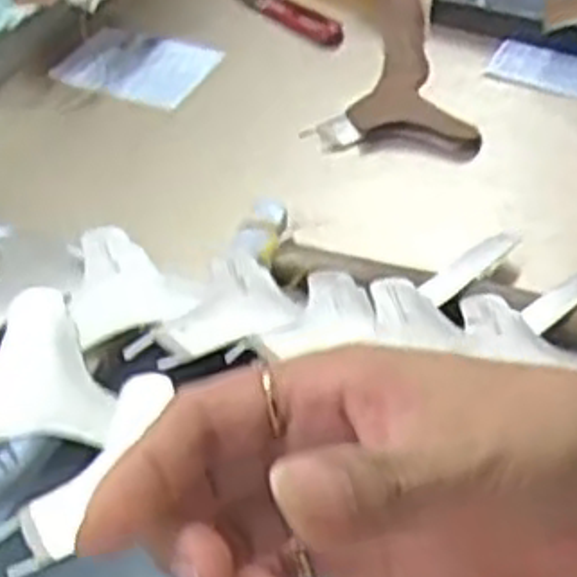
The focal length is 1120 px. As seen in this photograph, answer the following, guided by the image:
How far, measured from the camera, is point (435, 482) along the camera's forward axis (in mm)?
233

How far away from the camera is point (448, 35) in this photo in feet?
2.600

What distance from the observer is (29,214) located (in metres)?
0.721

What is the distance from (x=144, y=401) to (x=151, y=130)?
293 mm

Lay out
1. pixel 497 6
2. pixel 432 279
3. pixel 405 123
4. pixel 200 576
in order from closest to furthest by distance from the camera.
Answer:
pixel 200 576
pixel 432 279
pixel 405 123
pixel 497 6

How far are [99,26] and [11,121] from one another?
11.4cm

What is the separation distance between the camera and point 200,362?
1.724 feet

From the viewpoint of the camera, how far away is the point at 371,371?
271 millimetres

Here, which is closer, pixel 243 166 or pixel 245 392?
pixel 245 392

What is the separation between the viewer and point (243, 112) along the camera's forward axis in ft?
2.551

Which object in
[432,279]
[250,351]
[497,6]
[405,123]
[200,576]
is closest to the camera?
[200,576]

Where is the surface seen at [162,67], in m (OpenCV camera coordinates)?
(-0.085, -0.151, 0.790)

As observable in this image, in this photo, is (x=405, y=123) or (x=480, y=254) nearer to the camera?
(x=480, y=254)

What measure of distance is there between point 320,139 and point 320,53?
4.60 inches

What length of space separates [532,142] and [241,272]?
0.774ft

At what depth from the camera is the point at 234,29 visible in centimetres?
80.2

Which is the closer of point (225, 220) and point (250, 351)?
point (250, 351)

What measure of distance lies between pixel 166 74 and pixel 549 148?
10.46 inches

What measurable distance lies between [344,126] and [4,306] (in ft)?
0.865

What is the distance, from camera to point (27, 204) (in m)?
0.725

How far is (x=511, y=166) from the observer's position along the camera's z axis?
695 millimetres

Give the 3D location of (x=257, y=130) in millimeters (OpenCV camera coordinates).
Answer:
(-20, -107, 777)

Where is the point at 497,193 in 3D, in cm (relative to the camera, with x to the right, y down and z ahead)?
(12.6, -5.8, 67.4)
